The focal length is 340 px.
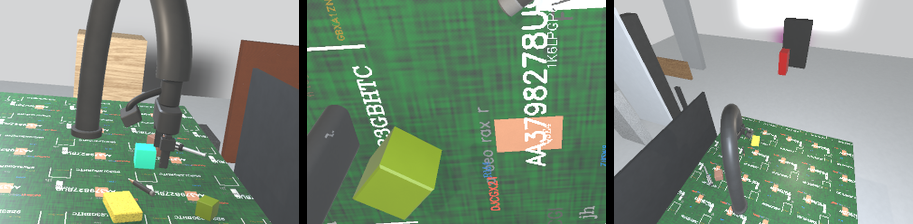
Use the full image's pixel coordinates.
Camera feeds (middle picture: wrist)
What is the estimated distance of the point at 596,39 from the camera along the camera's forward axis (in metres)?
0.172

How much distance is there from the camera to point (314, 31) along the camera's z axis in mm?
188

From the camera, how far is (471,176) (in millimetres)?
245

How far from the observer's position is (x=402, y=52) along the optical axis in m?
0.190

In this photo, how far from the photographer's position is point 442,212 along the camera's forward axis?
0.272m

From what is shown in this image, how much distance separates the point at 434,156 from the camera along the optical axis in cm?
22.4
